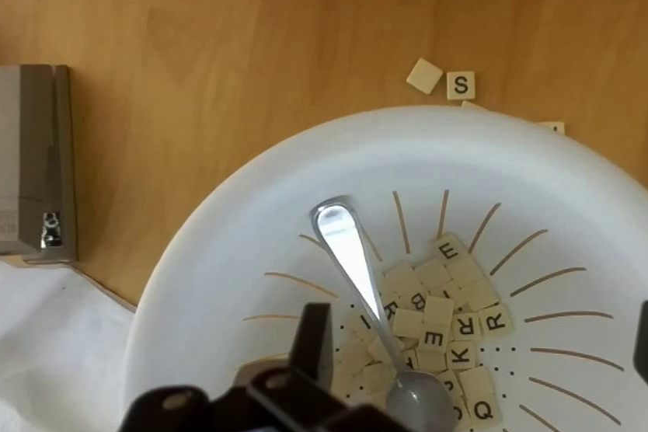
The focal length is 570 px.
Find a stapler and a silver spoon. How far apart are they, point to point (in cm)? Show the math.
Stapler: at (26, 221), depth ≈ 36.9 cm
Silver spoon: at (417, 403), depth ≈ 35.5 cm
Difference across the image ≈ 27.7 cm
Depth difference = 36.9 - 35.5 = 1.4 cm
Distance = √(difference across the image² + depth difference²) = √(27.7² + 1.4²) = 27.7 cm
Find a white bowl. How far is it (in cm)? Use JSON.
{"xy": [517, 172], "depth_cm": 25.1}
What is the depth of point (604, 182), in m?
0.232
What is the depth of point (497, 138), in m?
0.239
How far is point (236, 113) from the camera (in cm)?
40.5
